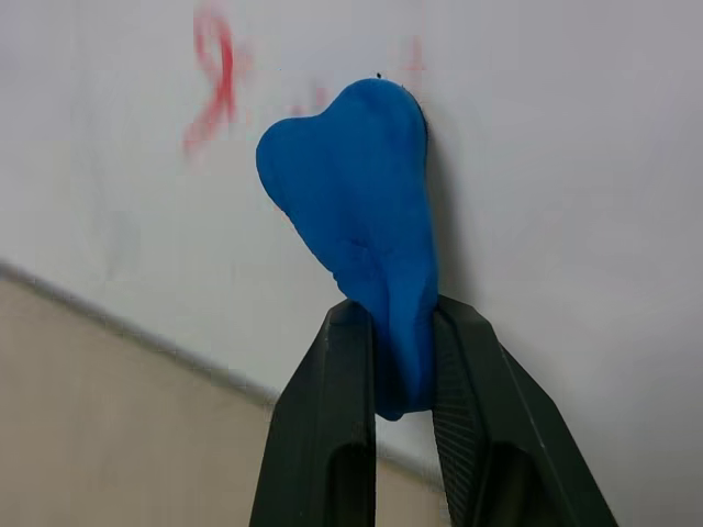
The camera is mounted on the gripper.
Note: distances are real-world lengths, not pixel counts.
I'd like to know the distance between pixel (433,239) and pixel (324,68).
58 millimeters.
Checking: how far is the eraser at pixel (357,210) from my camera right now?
91 millimeters.
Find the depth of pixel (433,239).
88 millimeters.
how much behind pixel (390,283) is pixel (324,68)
26 millimeters.
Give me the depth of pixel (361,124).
91 millimeters.
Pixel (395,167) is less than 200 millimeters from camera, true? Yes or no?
Yes.
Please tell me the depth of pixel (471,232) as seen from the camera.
104 millimeters.
